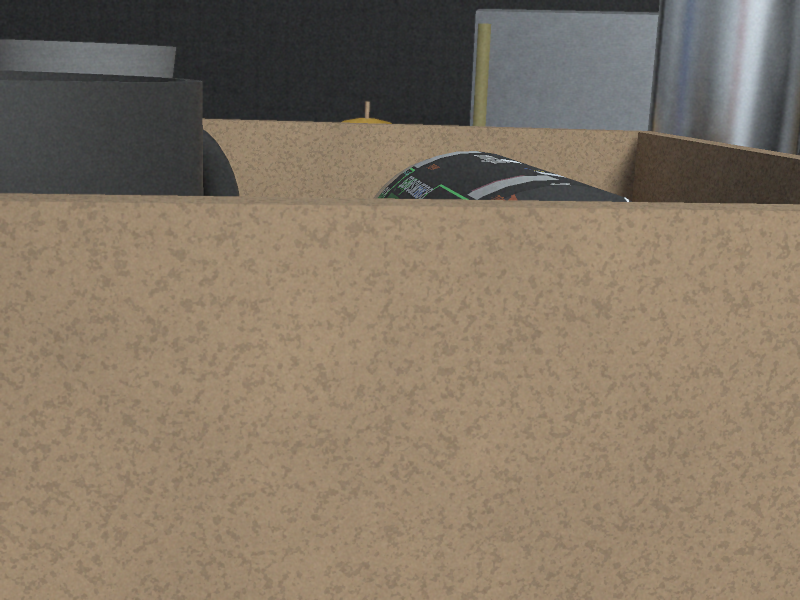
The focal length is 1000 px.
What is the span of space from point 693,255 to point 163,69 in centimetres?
37.3

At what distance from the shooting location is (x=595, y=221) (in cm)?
14.3

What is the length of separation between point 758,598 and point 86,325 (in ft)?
0.375

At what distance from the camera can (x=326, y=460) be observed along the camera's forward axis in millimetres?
144

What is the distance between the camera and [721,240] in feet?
0.483

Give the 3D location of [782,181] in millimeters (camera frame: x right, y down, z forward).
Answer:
(98, -30, 255)

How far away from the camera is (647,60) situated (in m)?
1.983

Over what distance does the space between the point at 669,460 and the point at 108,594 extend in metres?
0.086

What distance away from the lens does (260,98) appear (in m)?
3.460

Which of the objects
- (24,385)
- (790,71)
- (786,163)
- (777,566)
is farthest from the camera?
(790,71)

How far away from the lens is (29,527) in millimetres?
139

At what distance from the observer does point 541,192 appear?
0.208 metres

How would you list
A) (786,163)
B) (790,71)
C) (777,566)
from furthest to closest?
(790,71) > (786,163) > (777,566)

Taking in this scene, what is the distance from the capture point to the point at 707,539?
15.9 cm

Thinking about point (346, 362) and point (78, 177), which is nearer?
point (346, 362)

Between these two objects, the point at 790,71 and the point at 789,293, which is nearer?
the point at 789,293

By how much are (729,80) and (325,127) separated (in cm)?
17.3

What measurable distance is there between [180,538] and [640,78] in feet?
6.494

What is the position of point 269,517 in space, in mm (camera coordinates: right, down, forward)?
(-19, 32, 145)

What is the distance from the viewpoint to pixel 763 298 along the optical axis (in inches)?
5.93

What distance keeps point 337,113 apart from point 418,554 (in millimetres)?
3315

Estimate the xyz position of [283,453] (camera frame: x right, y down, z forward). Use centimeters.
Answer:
(-1.7, 2.2, 14.3)
